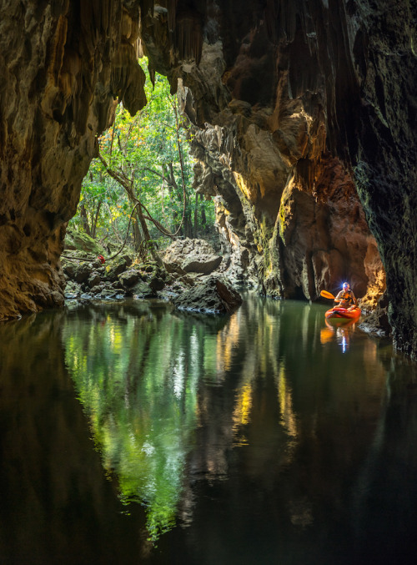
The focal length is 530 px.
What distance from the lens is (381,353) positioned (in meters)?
9.48

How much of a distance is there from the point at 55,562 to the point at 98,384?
4185mm

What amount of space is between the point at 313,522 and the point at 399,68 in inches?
233

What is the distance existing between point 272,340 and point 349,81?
5.27 m

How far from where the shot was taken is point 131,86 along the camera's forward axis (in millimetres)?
14398

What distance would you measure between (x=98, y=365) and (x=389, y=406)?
4.35 metres

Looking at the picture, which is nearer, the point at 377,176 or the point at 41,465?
the point at 41,465

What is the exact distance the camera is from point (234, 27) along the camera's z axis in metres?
12.8

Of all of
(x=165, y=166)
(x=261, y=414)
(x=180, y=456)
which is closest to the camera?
(x=180, y=456)

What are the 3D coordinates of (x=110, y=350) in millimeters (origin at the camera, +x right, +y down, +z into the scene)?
(-1788, 1233, 9641)

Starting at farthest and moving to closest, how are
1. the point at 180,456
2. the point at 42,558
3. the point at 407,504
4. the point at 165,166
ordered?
the point at 165,166 → the point at 180,456 → the point at 407,504 → the point at 42,558

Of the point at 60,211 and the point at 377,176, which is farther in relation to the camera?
the point at 60,211

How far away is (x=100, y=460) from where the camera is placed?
169 inches

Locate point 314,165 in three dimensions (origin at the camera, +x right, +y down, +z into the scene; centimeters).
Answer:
(354, -389, 1759)

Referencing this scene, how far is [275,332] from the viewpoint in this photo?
12.5 m

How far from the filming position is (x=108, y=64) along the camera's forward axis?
1331cm

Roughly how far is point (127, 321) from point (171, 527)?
10819 mm

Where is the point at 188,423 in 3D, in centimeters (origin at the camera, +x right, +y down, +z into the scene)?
(-20, 145, 543)

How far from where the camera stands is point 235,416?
5707 mm

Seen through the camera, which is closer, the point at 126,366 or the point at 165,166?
the point at 126,366

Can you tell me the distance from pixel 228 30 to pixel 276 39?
2.32 m

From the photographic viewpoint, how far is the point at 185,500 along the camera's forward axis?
363cm

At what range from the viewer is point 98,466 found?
418cm
